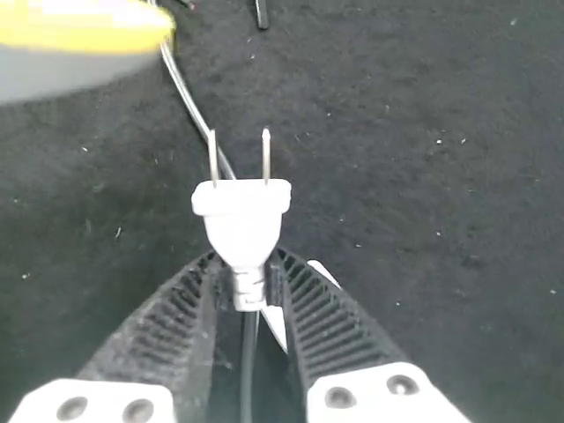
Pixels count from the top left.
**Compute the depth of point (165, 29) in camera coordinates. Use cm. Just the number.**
8.3

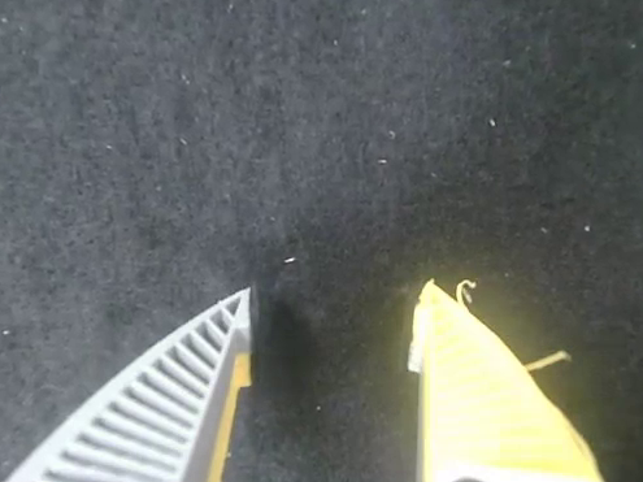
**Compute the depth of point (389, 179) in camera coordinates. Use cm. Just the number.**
12.8

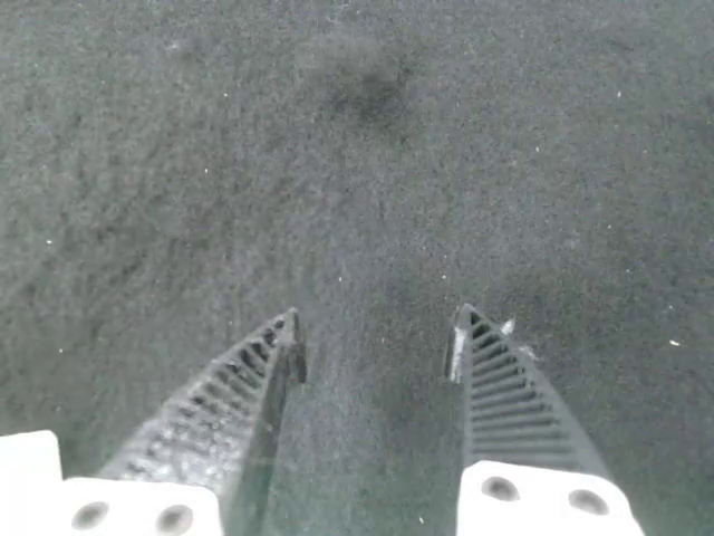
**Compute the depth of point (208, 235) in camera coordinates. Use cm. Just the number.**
16.5

